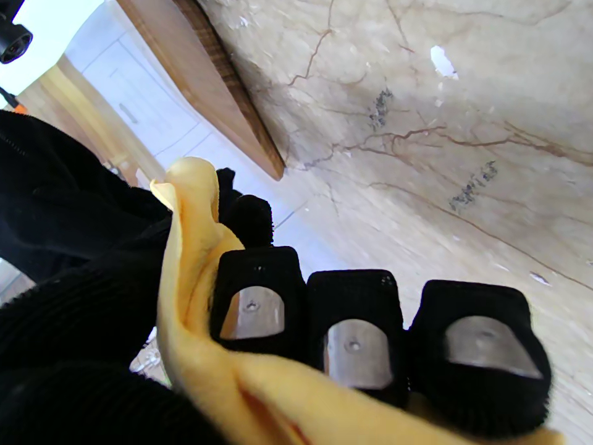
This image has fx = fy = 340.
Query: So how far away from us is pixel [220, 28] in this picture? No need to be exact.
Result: Approx. 26 cm.
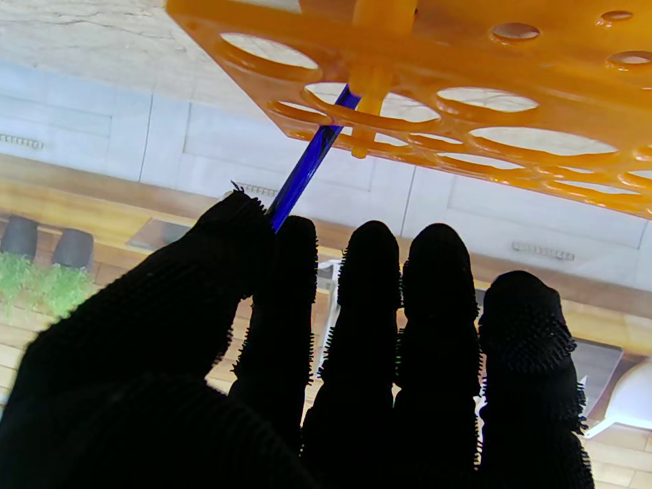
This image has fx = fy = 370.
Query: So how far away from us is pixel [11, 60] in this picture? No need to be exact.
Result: Approx. 48 cm.
